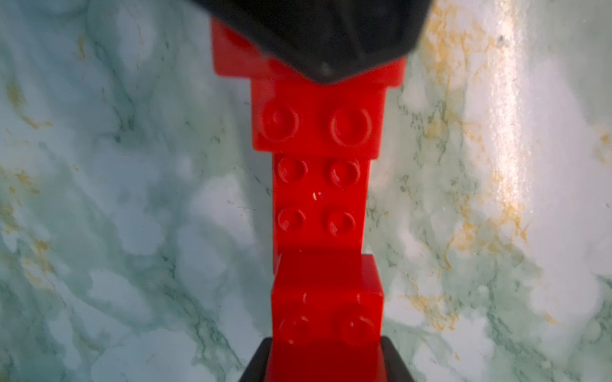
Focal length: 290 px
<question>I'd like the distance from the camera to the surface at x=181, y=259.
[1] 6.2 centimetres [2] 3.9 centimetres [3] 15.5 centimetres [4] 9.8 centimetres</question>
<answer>3</answer>
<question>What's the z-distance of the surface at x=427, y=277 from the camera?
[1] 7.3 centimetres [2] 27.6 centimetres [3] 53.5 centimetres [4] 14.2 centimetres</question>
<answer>4</answer>
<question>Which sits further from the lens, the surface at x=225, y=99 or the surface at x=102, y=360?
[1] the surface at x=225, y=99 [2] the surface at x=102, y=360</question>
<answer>2</answer>
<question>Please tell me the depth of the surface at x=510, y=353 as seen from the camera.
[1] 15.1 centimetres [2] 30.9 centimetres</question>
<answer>1</answer>
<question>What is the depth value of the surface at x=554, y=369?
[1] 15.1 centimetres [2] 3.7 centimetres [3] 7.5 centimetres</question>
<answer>1</answer>
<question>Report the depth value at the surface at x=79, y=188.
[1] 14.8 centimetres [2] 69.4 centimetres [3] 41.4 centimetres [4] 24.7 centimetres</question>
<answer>1</answer>
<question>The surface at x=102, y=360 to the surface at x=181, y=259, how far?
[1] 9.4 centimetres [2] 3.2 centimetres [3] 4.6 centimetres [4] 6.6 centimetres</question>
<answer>1</answer>
